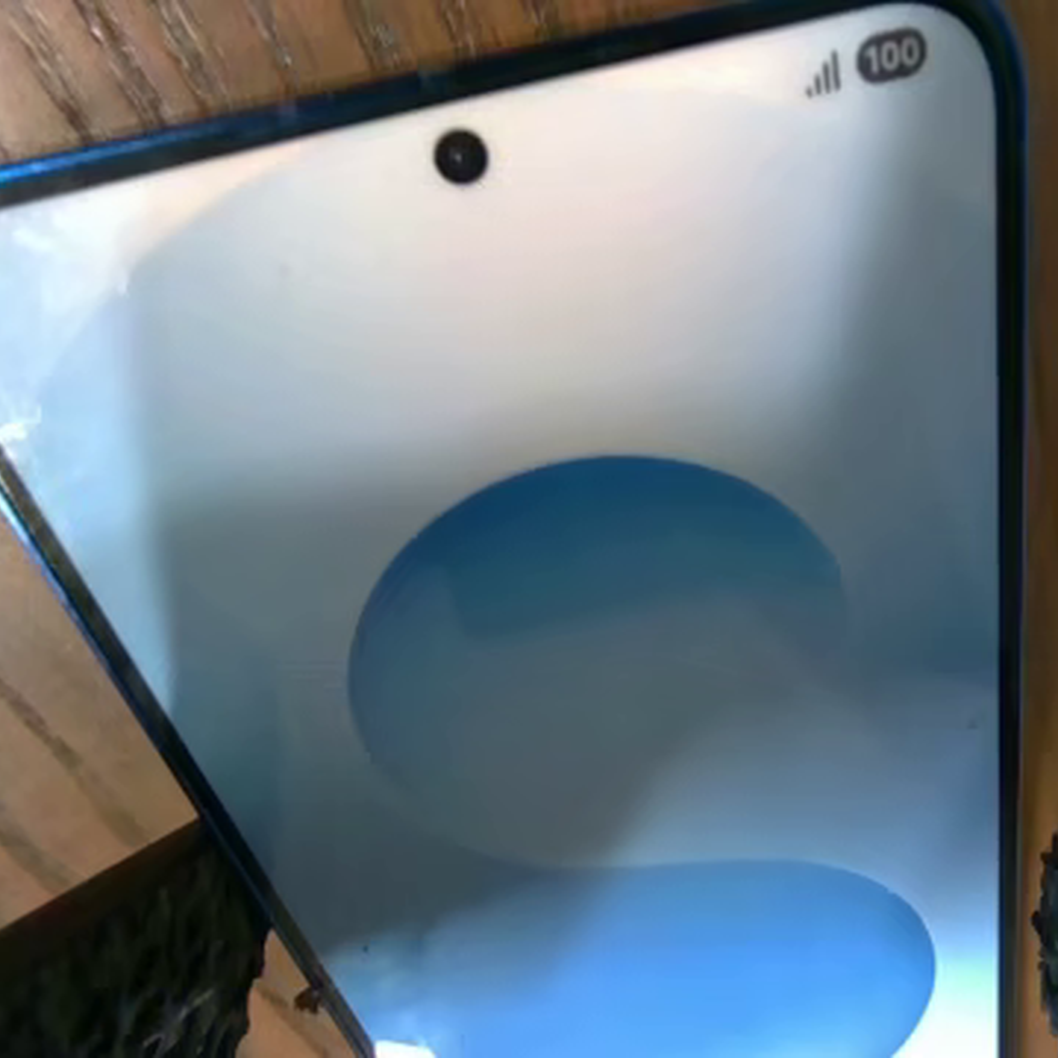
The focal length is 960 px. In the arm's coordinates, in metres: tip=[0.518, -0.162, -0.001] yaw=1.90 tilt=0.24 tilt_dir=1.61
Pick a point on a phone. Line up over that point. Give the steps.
Phone: pixel (471, 380)
Spot straight below the gripper: (650, 867)
Error right in the image ≈ -0.013 m
Error up in the image ≈ 0.052 m
Image right, in the arm's axes = (cos(yaw), sin(yaw)) = (cos(1.90), sin(1.90)) = (-0.323, 0.946)
Image up, in the arm's axes = (-sin(yaw), cos(yaw)) = (-0.946, -0.323)
Move = error right * image right + error up * image up = -0.013 * (-0.323, 0.946) + 0.052 * (-0.946, -0.323) = (-0.045, -0.029) m
Target = tip + move = (0.518, -0.162) + (-0.045, -0.029) = (0.473, -0.191) m
Length of the move = sqrt((-0.045)^2 + (-0.029)^2) = 0.054 m
Lined up before moving (within 0.02 m)? 0.054 >= 0.02, so no
